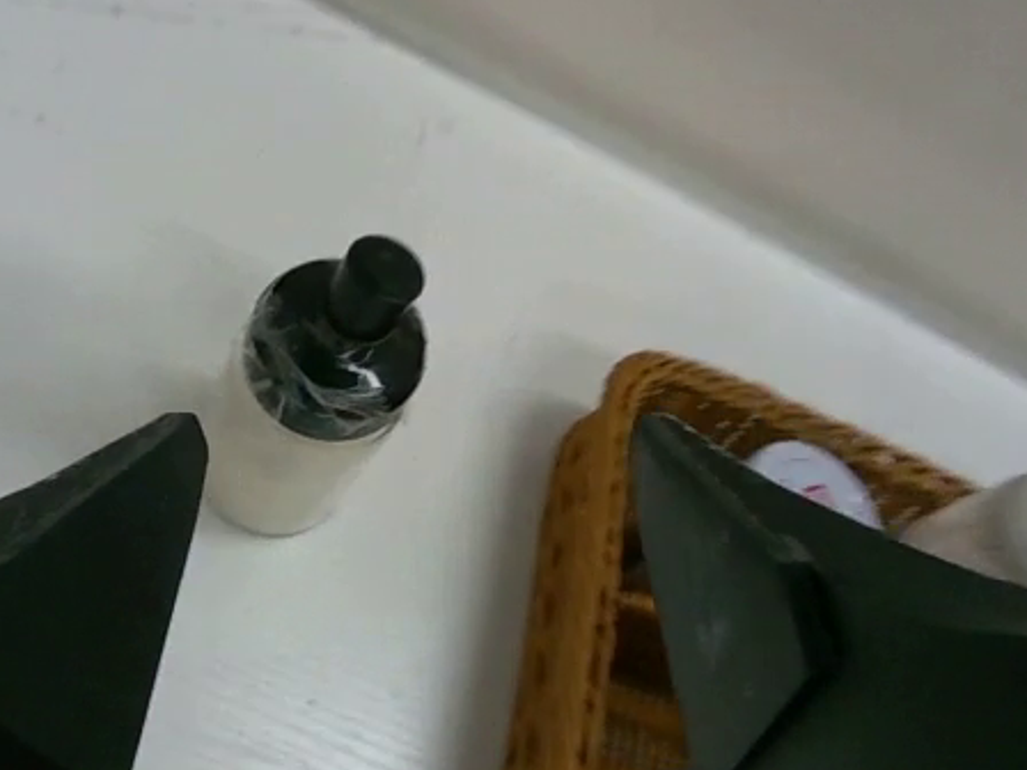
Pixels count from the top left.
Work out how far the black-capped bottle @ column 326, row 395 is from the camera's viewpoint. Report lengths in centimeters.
About 27.0 cm from the camera.

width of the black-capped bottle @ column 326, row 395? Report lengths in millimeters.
Looks like 56 mm.

